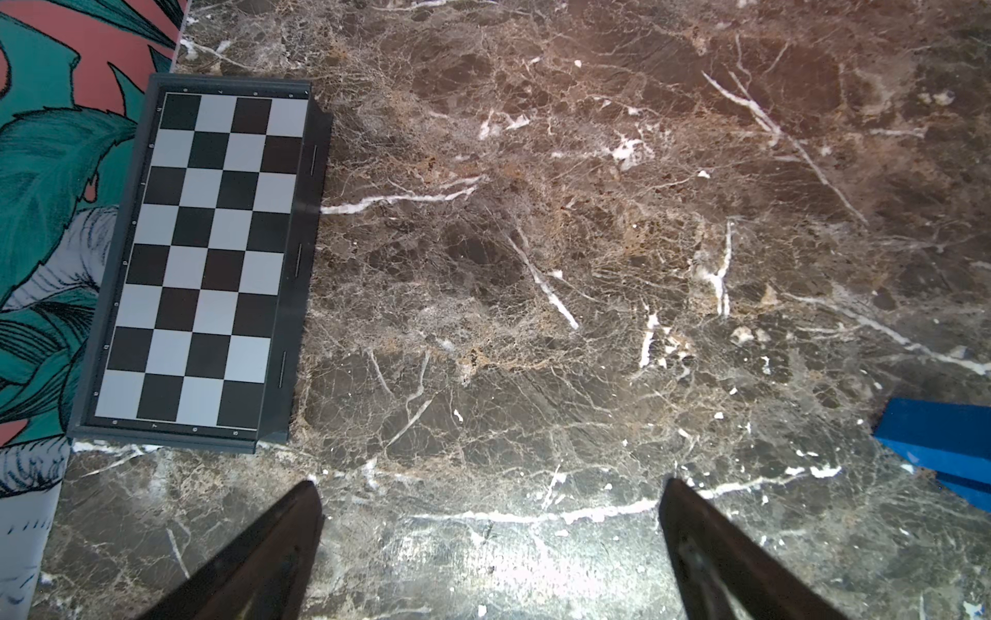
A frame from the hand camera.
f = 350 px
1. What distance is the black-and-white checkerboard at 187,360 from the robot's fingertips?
24.1 centimetres
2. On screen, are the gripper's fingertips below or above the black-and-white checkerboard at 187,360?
Below
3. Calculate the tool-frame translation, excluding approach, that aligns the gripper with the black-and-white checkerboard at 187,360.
Left by 19.9 centimetres; down by 4.9 centimetres
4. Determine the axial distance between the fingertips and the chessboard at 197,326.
14.0 centimetres
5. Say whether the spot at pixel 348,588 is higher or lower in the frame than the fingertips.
Lower
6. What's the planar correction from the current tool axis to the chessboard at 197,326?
Left by 19.5 centimetres; down by 3.2 centimetres
